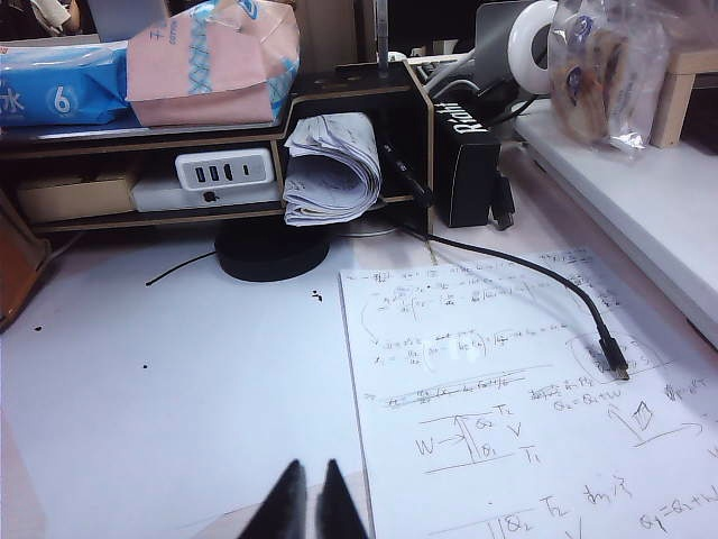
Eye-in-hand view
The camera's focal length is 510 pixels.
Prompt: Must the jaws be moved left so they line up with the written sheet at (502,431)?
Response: No.

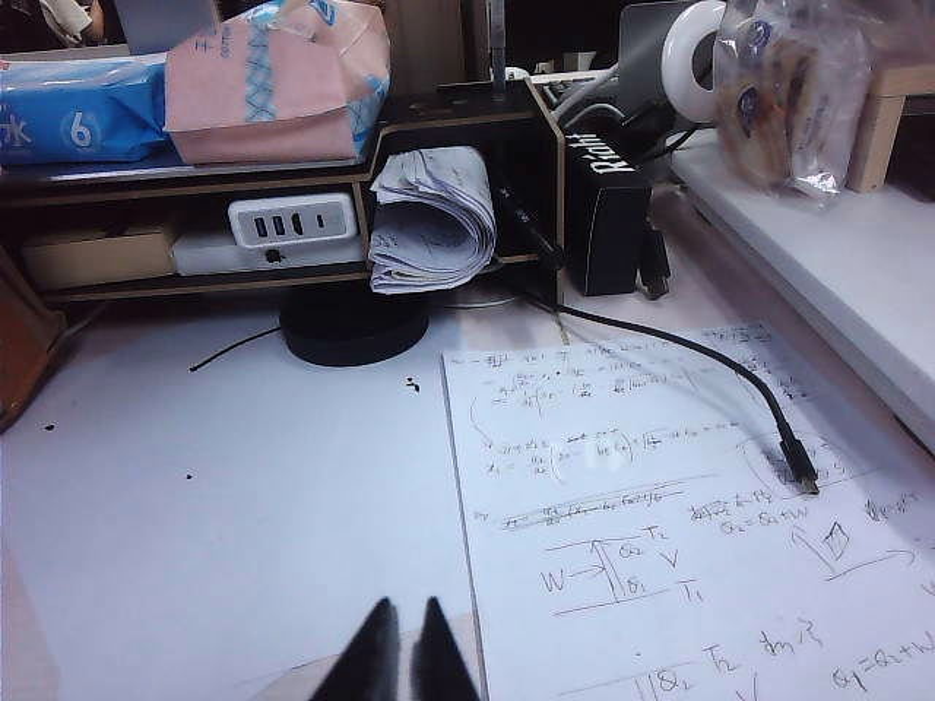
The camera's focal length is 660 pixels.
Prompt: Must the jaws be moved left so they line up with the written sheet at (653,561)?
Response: No.

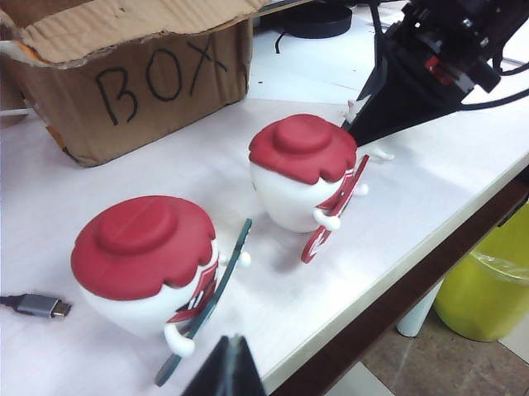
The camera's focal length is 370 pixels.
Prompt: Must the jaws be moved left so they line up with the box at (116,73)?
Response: Yes.

